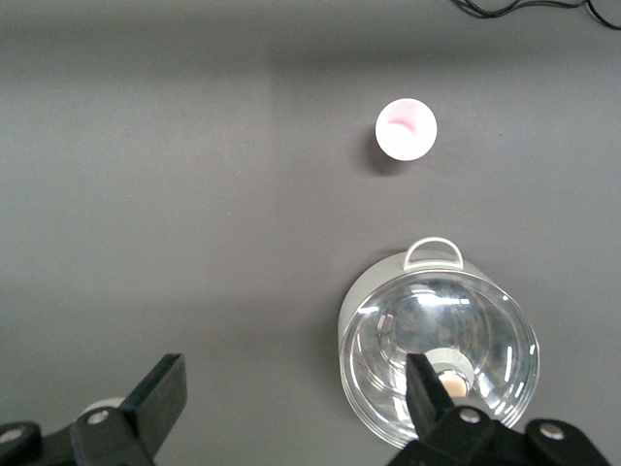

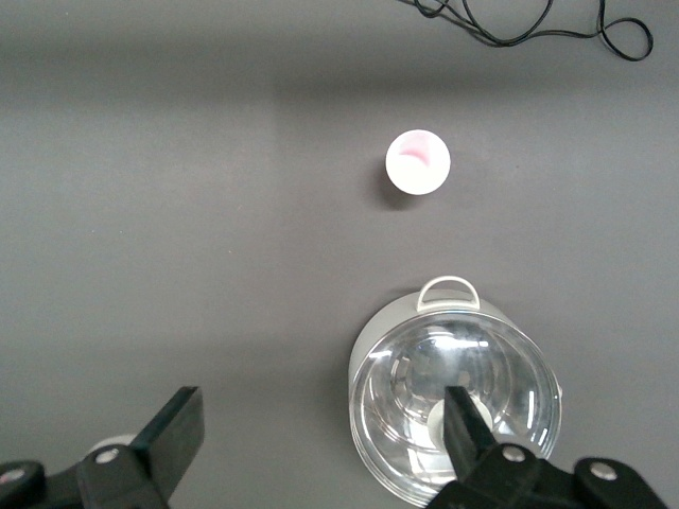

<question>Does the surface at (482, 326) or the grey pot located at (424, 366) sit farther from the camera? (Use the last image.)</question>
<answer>The grey pot located at (424, 366).</answer>
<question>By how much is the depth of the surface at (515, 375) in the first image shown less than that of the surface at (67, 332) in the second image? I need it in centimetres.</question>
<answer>11.9 cm.</answer>
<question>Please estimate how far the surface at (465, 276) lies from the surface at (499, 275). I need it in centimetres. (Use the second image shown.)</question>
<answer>4.8 cm.</answer>
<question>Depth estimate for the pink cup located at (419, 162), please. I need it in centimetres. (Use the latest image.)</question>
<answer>55.3 cm.</answer>
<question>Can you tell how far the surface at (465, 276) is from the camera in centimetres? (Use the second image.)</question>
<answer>58.6 cm.</answer>
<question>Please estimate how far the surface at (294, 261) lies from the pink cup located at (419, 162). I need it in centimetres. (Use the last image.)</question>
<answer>22.2 cm.</answer>
